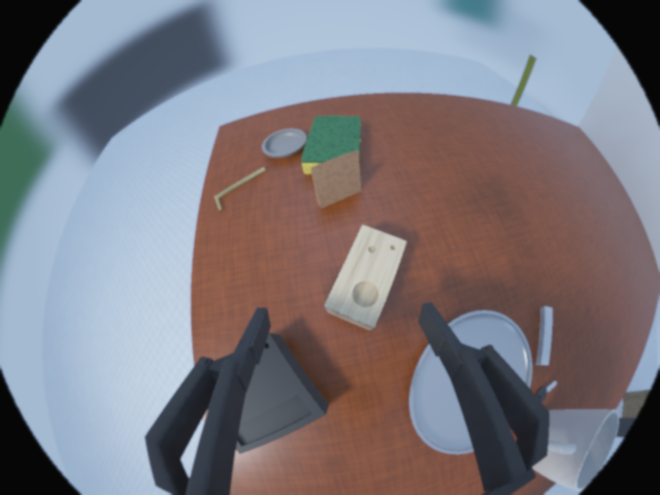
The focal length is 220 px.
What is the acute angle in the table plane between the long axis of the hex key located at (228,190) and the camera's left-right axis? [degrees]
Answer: 33 degrees
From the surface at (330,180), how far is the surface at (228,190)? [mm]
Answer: 146 mm
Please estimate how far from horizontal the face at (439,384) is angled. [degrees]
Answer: 0 degrees
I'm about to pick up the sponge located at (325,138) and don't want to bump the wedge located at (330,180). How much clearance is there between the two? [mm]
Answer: 16 mm
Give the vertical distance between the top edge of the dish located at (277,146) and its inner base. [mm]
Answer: 9 mm
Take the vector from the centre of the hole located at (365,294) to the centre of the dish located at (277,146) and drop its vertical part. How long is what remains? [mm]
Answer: 249 mm
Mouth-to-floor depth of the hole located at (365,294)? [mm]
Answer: 7 mm
